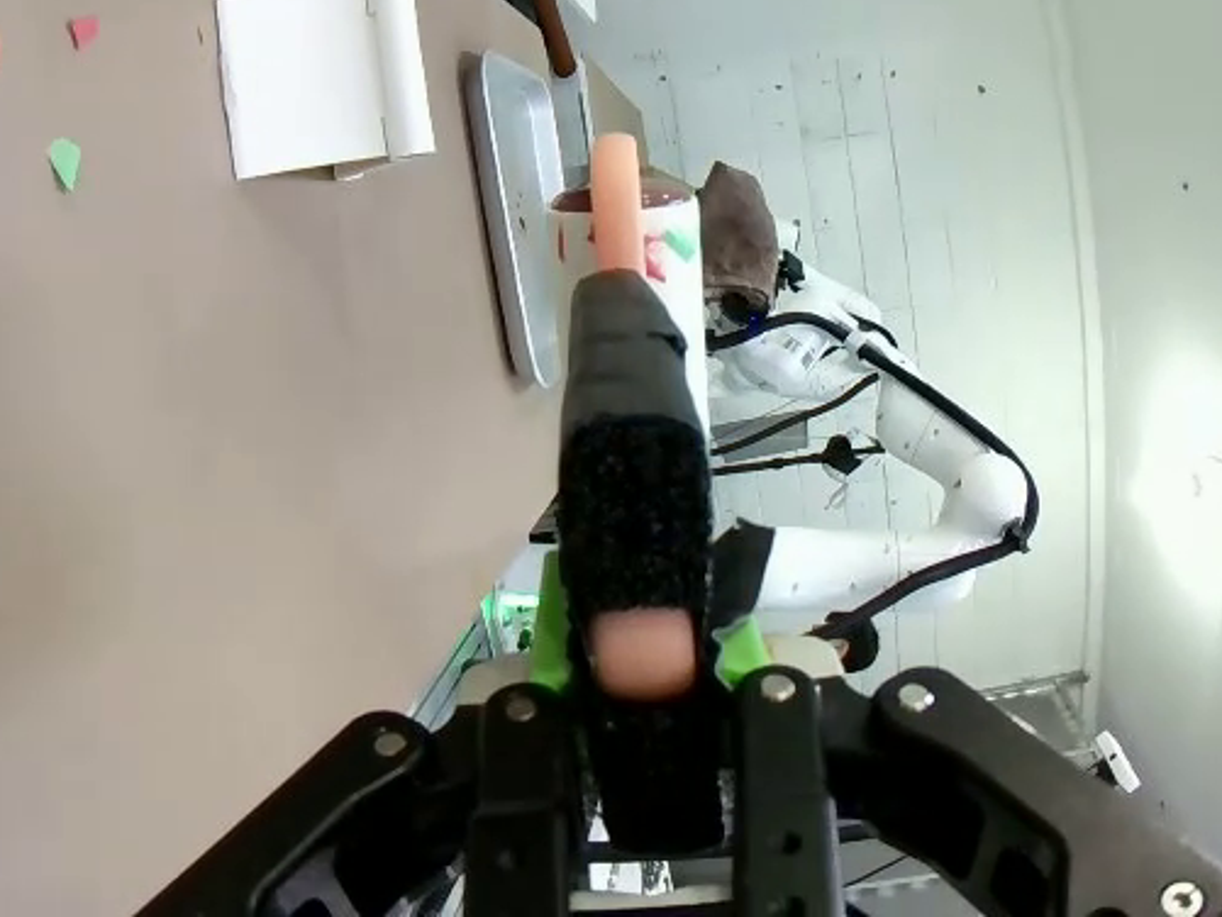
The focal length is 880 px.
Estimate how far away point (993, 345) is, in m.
4.152
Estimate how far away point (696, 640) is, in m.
0.113
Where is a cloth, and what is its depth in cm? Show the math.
Pixel: (740, 252)
Edge pixels: (736, 168), (743, 297)
Apparent size = √((743 - 736)² + (297 - 168)²) = 129 px
Physical size ≈ 16.4 cm
Depth = focal length × physical size / apparent size = 880 × 16.4 / 129 = 111.9 cm
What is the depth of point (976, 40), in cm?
396.8
